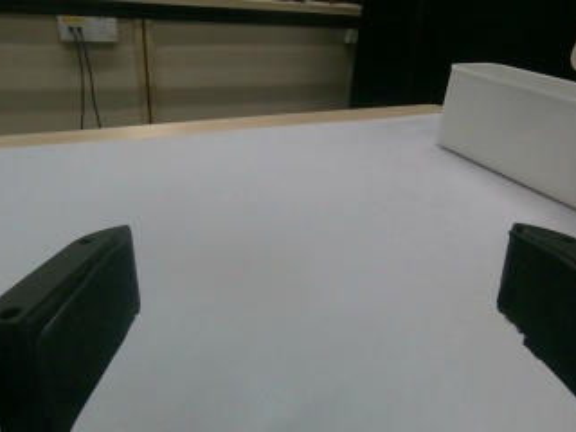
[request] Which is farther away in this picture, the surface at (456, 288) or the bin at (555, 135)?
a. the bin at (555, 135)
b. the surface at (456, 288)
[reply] a
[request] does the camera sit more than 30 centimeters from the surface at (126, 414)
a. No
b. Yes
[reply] a
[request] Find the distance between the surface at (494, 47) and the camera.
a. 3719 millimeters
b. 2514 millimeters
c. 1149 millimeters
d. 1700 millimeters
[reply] c
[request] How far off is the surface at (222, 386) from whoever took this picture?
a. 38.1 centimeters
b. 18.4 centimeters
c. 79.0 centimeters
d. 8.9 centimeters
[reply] b
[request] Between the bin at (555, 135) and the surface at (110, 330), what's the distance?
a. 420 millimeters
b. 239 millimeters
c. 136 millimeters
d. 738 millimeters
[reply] a
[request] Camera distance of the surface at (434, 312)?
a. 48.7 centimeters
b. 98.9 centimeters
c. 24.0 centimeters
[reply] c
